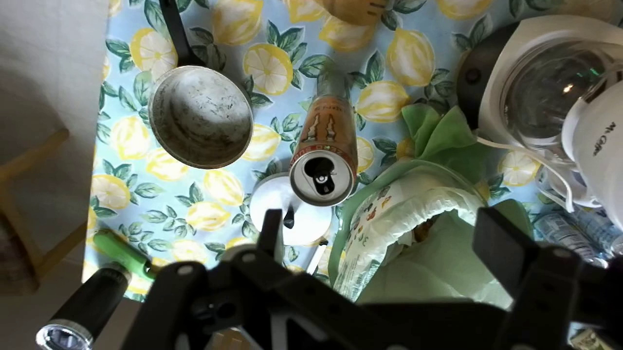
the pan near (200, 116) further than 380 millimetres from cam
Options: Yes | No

Yes

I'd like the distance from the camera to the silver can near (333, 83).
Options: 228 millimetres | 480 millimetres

480 millimetres

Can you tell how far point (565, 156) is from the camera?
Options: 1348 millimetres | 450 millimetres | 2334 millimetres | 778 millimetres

450 millimetres

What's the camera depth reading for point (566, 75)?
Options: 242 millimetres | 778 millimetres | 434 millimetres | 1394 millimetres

434 millimetres

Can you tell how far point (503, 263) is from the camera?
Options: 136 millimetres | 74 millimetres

136 millimetres

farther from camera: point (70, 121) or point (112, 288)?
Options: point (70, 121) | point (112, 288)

point (70, 121)

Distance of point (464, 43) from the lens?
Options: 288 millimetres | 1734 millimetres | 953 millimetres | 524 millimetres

524 millimetres

